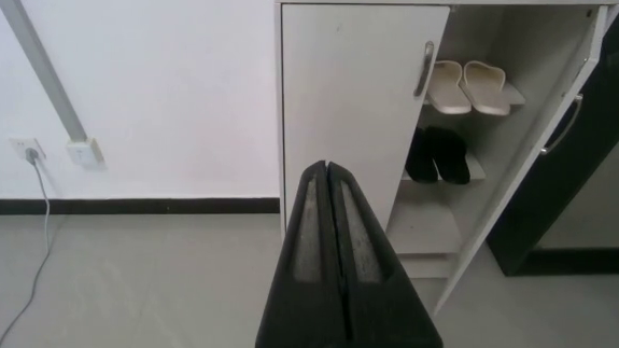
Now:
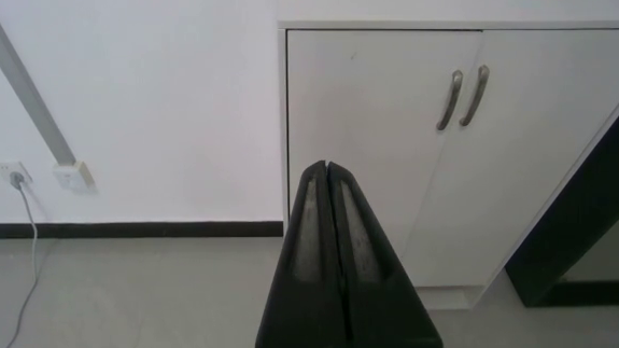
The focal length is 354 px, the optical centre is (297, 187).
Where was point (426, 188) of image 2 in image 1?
[407, 153]
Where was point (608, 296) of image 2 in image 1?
[581, 266]
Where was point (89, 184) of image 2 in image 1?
[99, 160]
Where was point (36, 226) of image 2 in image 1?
[49, 202]
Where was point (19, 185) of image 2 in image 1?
[34, 161]
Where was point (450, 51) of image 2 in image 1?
[422, 24]
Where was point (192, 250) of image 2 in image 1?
[194, 225]
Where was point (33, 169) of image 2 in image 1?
[47, 146]
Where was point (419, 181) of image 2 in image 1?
[400, 146]
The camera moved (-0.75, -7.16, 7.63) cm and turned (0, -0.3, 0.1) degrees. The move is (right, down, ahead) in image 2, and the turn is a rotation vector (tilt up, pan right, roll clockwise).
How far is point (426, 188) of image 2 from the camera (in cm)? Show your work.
In image 1: (407, 153)
Lens distortion: small
Corrected for the turn = (407, 153) rotated by (0, 0.3, -0.1) degrees = (409, 153)
Disparity in y = 153 - 188 = -35 px
Pixels from centre = 153 - 187 = -34 px
Depth = (focal length * move down - pixels from centre * move ahead) / disparity = (354 * (-7.16) - (-34) * 7.63) / (-35) = (-2534.64 - (-259.42)) / (-35) = -2275.22 / (-35) = 65.0 cm
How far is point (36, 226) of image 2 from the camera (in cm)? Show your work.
In image 1: (49, 202)
Lens distortion: small
Corrected for the turn = (49, 202) rotated by (0, 0.3, -0.1) degrees = (52, 202)
Disparity in y = 202 - 226 = -24 px
Pixels from centre = 202 - 187 = 15 px
Depth = (focal length * move down - pixels from centre * move ahead) / disparity = (354 * (-7.16) - 15 * 7.63) / (-24) = (-2534.64 - 114.45) / (-24) = -2649.09 / (-24) = 110.4 cm
